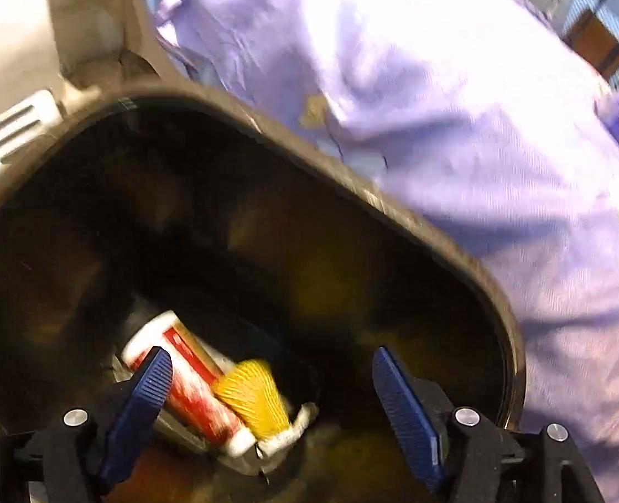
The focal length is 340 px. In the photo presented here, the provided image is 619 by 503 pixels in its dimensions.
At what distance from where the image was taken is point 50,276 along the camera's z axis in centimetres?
18.0

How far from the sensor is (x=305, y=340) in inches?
14.14

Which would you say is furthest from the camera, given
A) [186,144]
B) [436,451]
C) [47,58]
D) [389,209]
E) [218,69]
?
[47,58]

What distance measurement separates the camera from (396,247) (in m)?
0.187

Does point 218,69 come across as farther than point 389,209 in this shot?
Yes

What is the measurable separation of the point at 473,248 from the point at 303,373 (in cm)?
25.5

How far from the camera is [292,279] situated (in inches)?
10.74

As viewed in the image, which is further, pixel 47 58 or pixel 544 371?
pixel 47 58

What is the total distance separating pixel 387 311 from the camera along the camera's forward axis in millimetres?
235

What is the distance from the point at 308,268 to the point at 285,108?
15.6cm

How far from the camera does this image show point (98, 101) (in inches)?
5.97

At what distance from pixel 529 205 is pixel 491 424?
0.537 feet

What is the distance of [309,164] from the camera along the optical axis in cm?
17.4

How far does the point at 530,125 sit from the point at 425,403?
0.674 ft

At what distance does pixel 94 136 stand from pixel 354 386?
32.1 cm

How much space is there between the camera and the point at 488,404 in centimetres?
16.5

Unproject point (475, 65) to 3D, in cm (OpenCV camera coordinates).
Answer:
(12.7, -13.7, 20.3)

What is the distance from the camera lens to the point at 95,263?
0.749ft

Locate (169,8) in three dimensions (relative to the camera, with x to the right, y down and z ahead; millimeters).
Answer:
(-184, -344, 356)

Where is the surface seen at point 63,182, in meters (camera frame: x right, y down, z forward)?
(-0.141, -0.042, 0.157)

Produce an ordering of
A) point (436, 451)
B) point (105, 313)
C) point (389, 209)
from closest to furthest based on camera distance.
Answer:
point (436, 451) → point (389, 209) → point (105, 313)

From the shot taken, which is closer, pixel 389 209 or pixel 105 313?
pixel 389 209

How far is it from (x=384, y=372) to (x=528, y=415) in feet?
0.550
